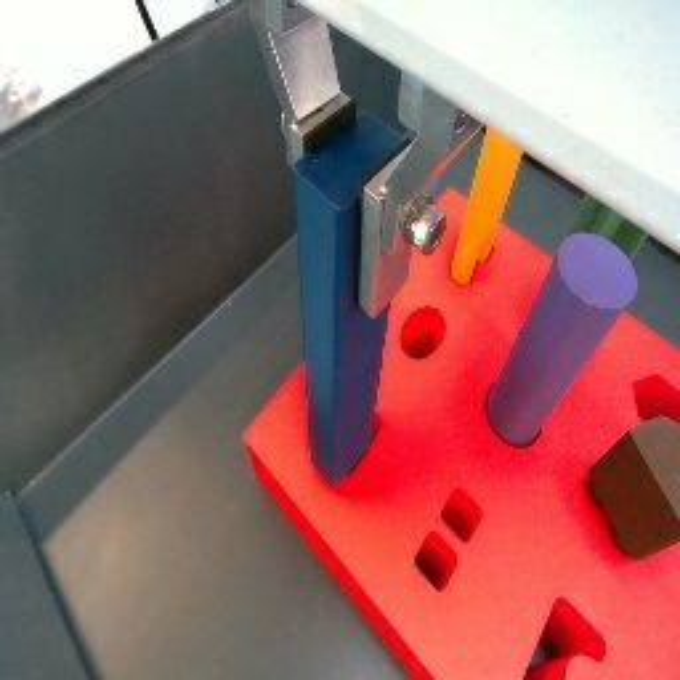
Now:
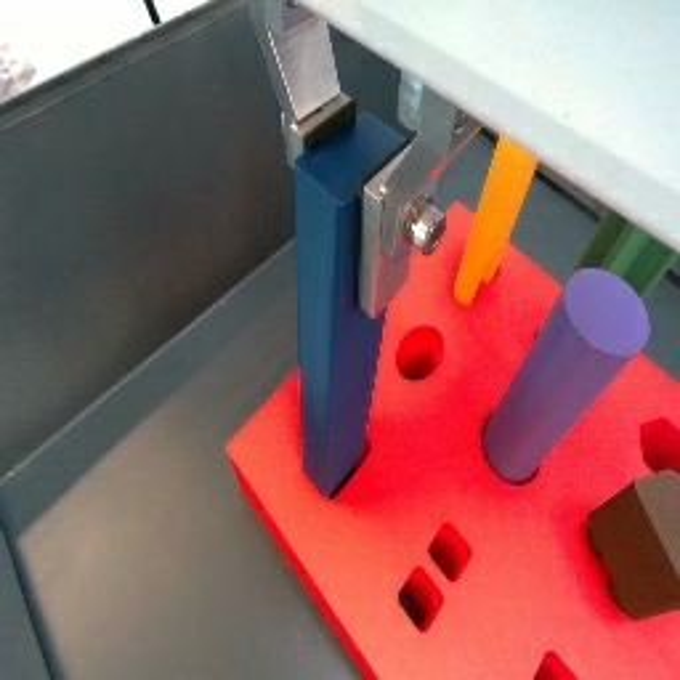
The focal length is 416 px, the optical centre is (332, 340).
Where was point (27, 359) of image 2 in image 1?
[46, 370]
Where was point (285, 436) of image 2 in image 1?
[299, 422]
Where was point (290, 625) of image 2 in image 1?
[312, 601]
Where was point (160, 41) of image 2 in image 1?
[161, 54]
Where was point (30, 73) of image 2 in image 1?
[37, 94]
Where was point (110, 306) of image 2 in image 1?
[121, 313]
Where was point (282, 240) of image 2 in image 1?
[282, 238]
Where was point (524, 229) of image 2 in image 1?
[514, 209]
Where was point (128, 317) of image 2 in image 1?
[139, 323]
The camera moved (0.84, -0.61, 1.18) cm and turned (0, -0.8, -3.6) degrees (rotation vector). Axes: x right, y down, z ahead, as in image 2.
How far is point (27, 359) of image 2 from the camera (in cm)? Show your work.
Same point in image 1: (46, 370)
Lens distortion: small
Without the rotation = (46, 370) rotated by (0, 0.8, 3.6) degrees = (53, 352)
Parallax in x = 53 - 27 = 26 px
Pixels from centre = 53 - 332 = -279 px
Depth = (focal length × move right - pixels from centre × move ahead) / parallax = (416 × 0.84 - (-279) × 1.18) / 26 = (349.44 - (-329.22)) / 26 = 678.66 / 26 = 26.1 cm
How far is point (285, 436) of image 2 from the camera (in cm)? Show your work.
Same point in image 1: (299, 422)
Lens distortion: small, but non-square pixels can throw off triangulation
Estimated depth ≈ 24.3 cm
